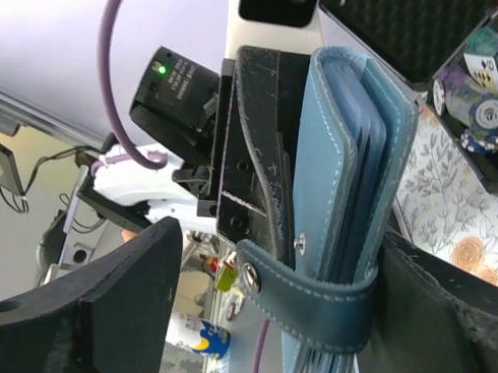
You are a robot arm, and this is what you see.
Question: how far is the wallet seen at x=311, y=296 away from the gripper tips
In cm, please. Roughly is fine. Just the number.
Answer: 4

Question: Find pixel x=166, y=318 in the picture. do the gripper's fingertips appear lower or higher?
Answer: higher

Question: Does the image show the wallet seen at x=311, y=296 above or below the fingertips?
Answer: below

